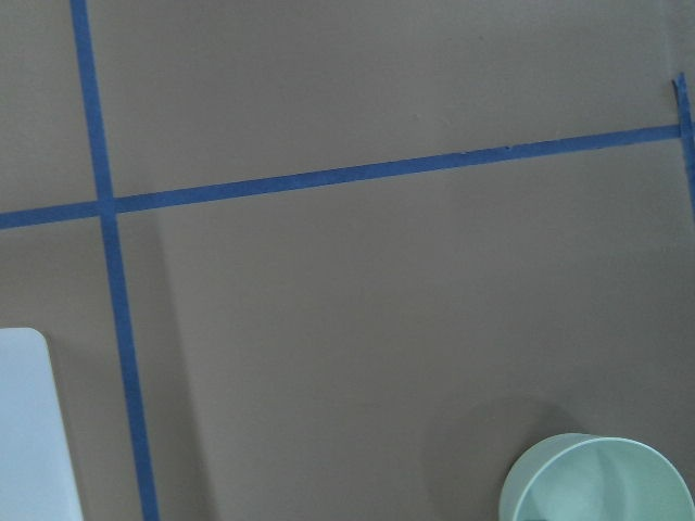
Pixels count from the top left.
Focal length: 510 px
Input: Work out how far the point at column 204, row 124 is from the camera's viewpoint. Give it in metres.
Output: 0.323m
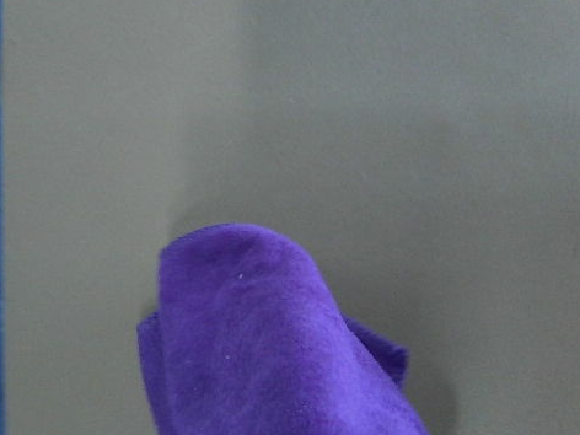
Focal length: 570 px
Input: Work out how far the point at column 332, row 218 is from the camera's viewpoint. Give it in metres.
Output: 0.286m
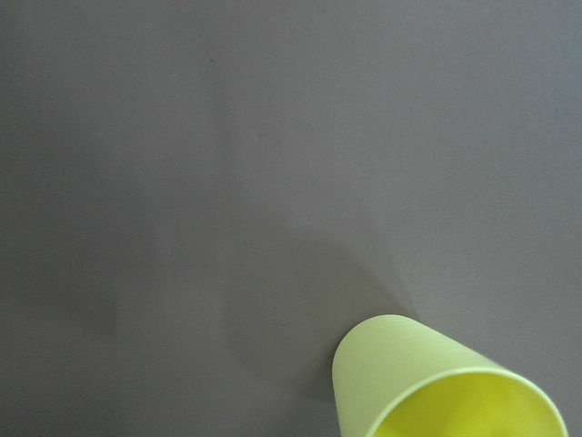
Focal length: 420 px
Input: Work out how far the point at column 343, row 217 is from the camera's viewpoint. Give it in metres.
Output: 0.210m
